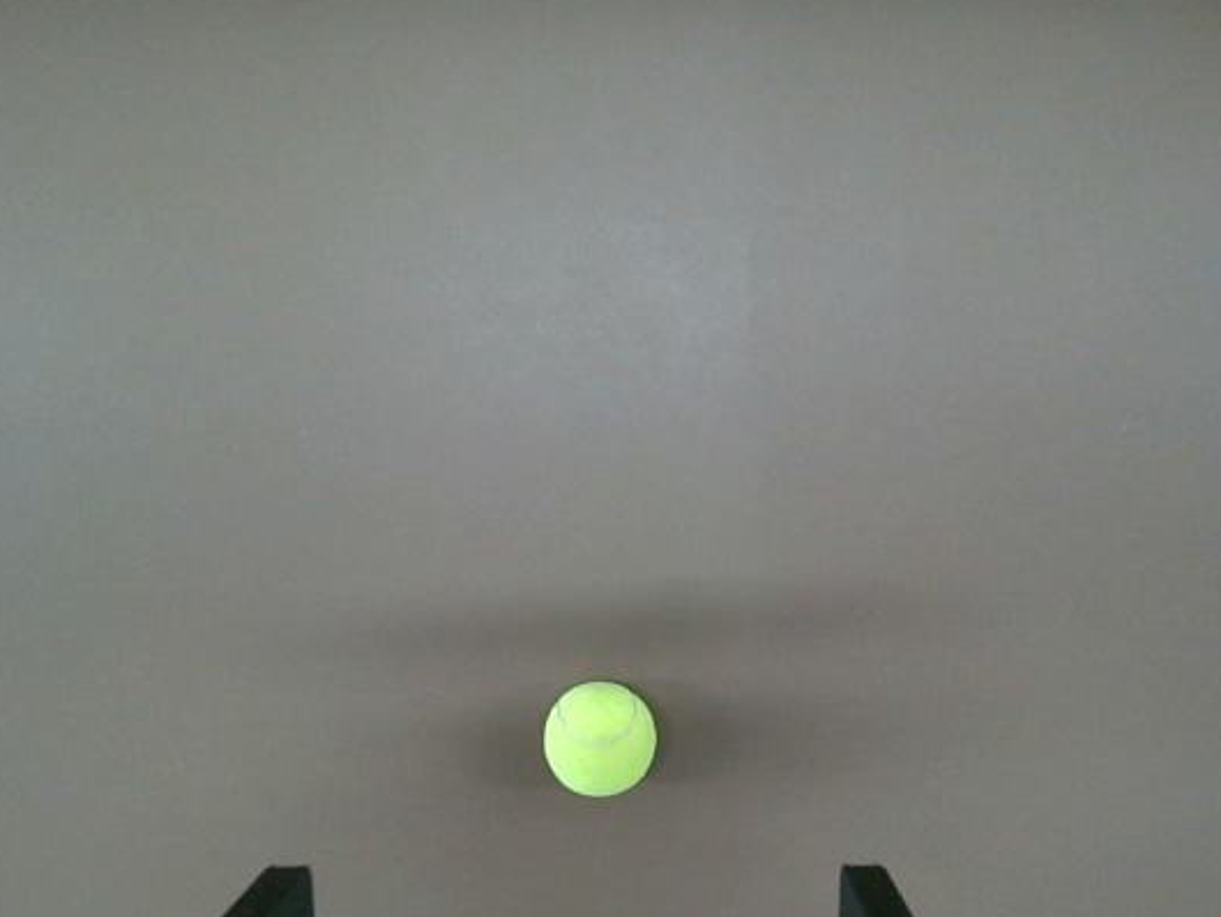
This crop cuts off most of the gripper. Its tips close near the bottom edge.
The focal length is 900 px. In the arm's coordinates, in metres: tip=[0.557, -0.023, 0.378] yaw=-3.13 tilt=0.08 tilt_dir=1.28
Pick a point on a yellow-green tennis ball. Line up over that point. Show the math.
Yellow-green tennis ball: at (600, 726)
Spot straight below the gripper: (633, 549)
Error right in the picture ≈ -0.019 m
Error up in the picture ≈ -0.090 m
Picture right, in the arm's axes = (cos(yaw), sin(yaw)) = (cos(-3.13), sin(-3.13)) = (-1.000, -0.012)
Picture up, in the arm's axes = (-sin(yaw), cos(yaw)) = (0.012, -1.000)
Move = error right × picture right + error up × picture up = -0.019 × (-1.000, -0.012) + (-0.090) × (0.012, -1.000) = (0.018, 0.090) m
Target = tip + move = (0.557, -0.023) + (0.018, 0.090) = (0.575, 0.067) m
Length of the move = √(0.018² + 0.090²) = 0.092 m
Lined up to begin with (within 0.02 m)? 0.092 ≥ 0.02, so no
